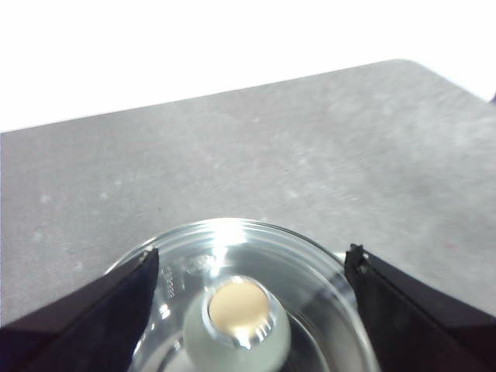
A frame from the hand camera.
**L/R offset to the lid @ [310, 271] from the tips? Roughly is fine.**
The lateral move that lines the hand up with the lid @ [310, 271] is 0.05 metres to the right.

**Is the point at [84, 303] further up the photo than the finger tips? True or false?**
False.

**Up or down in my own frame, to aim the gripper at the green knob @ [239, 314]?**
To aim directly at the green knob @ [239, 314], the end effector must shift, in its own frame, down.

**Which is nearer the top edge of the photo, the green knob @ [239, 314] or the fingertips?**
The fingertips are closer to the top edge than the green knob @ [239, 314].

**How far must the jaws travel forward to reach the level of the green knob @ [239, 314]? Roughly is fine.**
The approach depth from the fingertips to the green knob @ [239, 314] is about 0.06 metres.

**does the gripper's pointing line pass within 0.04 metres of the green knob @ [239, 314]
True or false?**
false

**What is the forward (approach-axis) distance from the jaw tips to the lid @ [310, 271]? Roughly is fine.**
The gripper's remaining advance to be level with the lid @ [310, 271] is 0.16 metres.

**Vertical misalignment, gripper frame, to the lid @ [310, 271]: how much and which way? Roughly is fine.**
Relative to where the jaws point in the wrist view, the lid @ [310, 271] is 0.11 metres down.

